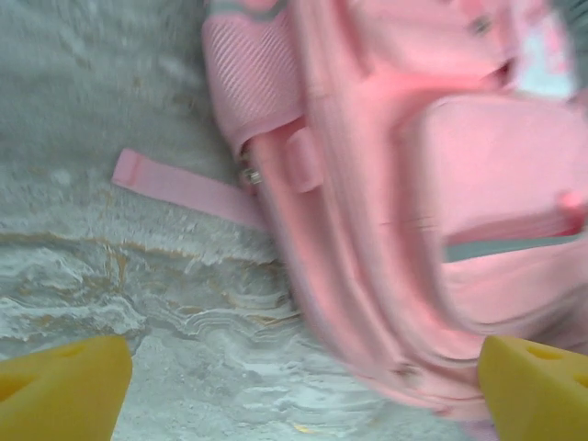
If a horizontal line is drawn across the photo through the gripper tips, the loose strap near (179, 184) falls above it.
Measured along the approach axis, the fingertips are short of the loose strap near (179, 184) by 6.6 in.
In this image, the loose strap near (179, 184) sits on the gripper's left.
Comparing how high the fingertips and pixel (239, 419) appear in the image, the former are higher.
